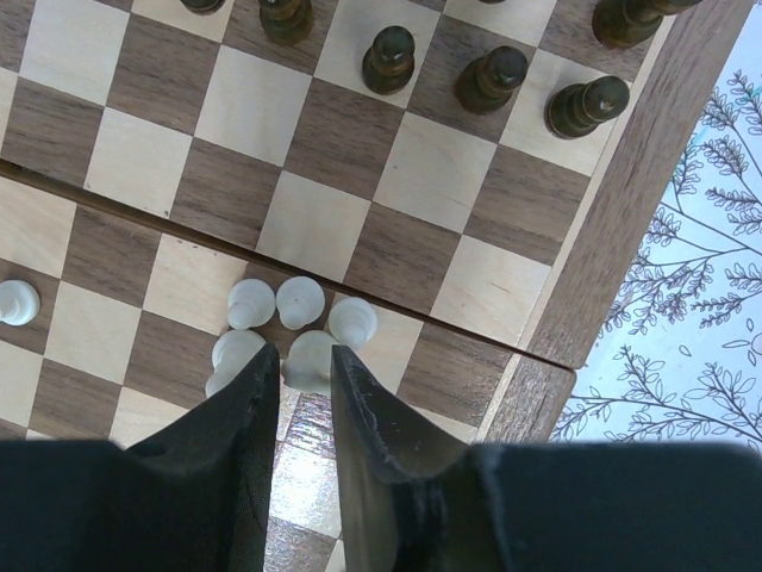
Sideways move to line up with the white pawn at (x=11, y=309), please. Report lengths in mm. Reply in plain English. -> Estimate: 99 millimetres to the left.
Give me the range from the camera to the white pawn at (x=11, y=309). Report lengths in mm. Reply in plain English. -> Around 172 millimetres.
